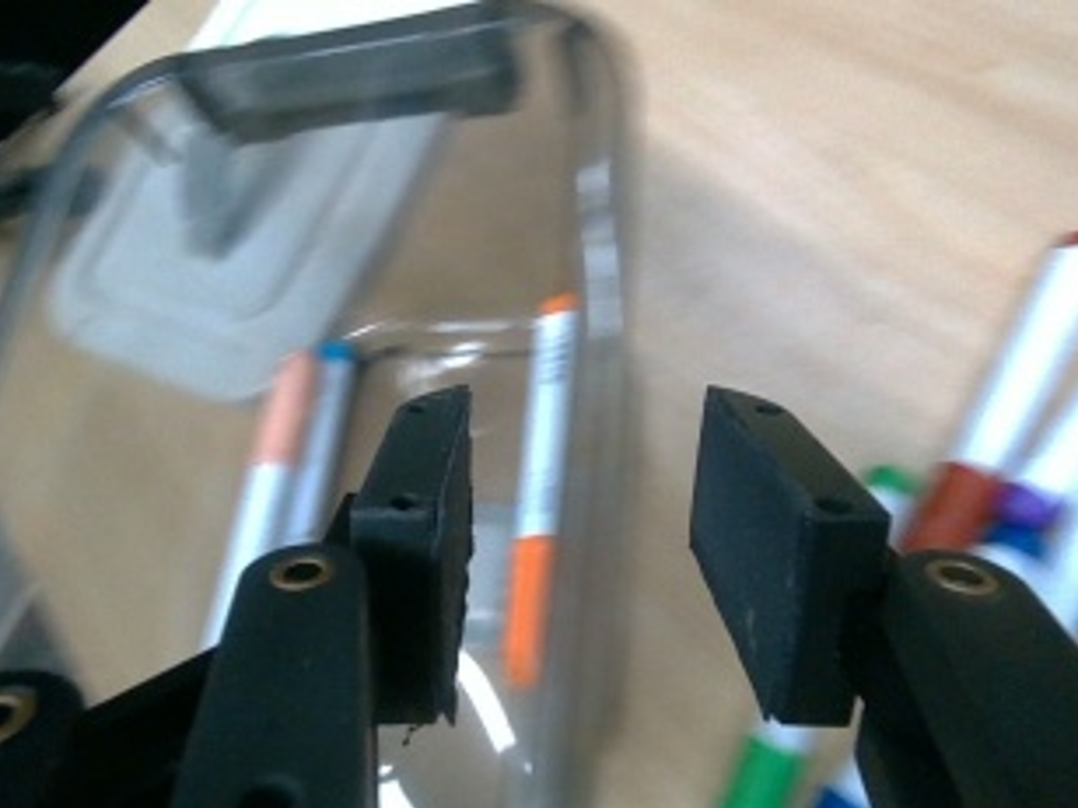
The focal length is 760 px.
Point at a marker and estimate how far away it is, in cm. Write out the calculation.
Location: (554, 341)
Opposite edges: (519, 687), (560, 294)
Apparent size = √((560 - 519)² + (687 - 294)²) = 395 px
Physical size ≈ 13.6 cm
Distance from the camera = focal length · physical size / apparent size = 760 · 13.6 / 395 = 26.2 cm
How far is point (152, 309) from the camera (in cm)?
35.5
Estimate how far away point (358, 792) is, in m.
0.048
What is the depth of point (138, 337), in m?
0.353
